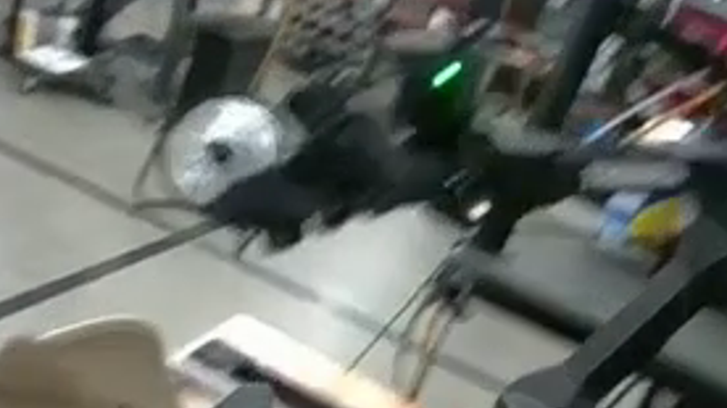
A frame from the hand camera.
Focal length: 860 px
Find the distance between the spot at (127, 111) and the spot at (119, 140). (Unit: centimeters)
around 33.7 cm
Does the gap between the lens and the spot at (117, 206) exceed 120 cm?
yes
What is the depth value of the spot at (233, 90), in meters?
around 3.389 m
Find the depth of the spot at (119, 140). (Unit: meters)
around 3.407 m
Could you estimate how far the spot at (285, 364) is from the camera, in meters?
around 0.885 m
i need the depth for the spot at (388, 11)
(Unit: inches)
around 151.3 in
